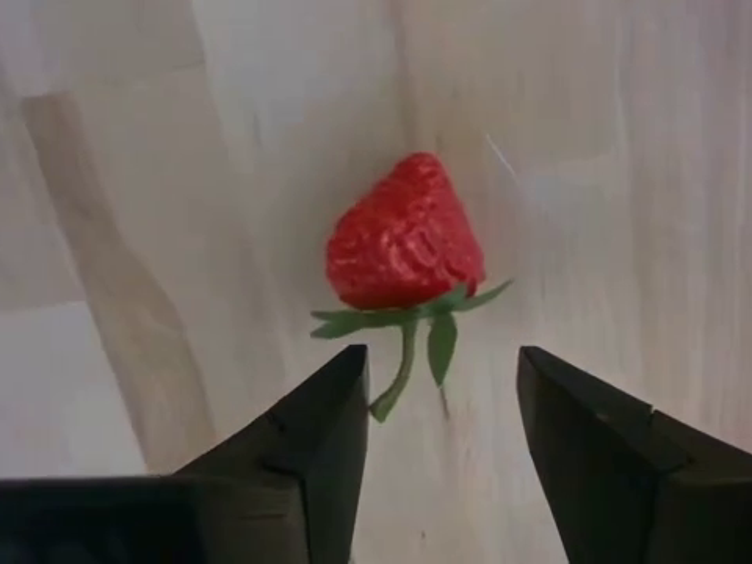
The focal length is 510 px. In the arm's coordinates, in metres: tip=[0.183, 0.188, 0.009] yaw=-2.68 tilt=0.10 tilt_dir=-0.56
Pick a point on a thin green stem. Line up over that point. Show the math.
Thin green stem: pixel (395, 392)
Where the gripper would land: (453, 331)
Offset right in the picture ≈ -0.015 m
Offset up in the picture ≈ -0.018 m
Picture right, in the arm's axes = (cos(yaw), sin(yaw)) = (cos(-2.68), sin(-2.68)) = (-0.895, -0.445)
Picture up, in the arm's axes = (-sin(yaw), cos(yaw)) = (0.445, -0.895)
Move = offset right × picture right + offset up × picture up = -0.015 × (-0.895, -0.445) + (-0.018) × (0.445, -0.895) = (0.005, 0.023) m
Target = tip + move = (0.183, 0.188) + (0.005, 0.023) = (0.188, 0.211) m
Distance to move = √(0.005² + 0.023²) = 0.024 m
Lined up before the move (within 0.02 m)? 0.024 ≥ 0.02, so no
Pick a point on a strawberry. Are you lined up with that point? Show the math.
Strawberry: pixel (404, 256)
Where the gripper would land: (453, 331)
Offset right in the picture ≈ -0.011 m
Offset up in the picture ≈ 0.025 m
Picture right, in the arm's axes = (cos(yaw), sin(yaw)) = (cos(-2.68), sin(-2.68)) = (-0.895, -0.445)
Picture up, in the arm's axes = (-sin(yaw), cos(yaw)) = (0.445, -0.895)
Move = offset right × picture right + offset up × picture up = -0.011 × (-0.895, -0.445) + 0.025 × (0.445, -0.895) = (0.021, -0.017) m
Target = tip + move = (0.183, 0.188) + (0.021, -0.017) = (0.204, 0.171) m
Distance to move = √(0.021² + (-0.017)²) = 0.027 m
Lined up (within 0.02 m)? 0.027 ≥ 0.02, so no
